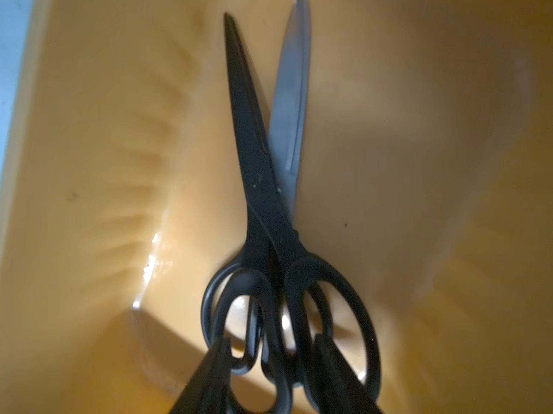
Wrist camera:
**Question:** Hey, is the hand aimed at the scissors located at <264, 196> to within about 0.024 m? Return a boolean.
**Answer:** False

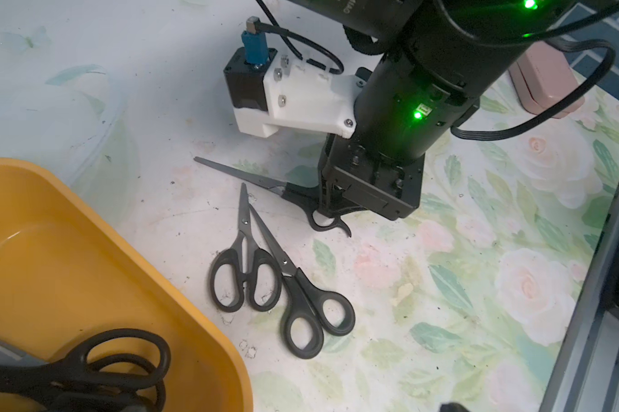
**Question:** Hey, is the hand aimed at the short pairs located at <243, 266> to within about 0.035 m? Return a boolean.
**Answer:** False

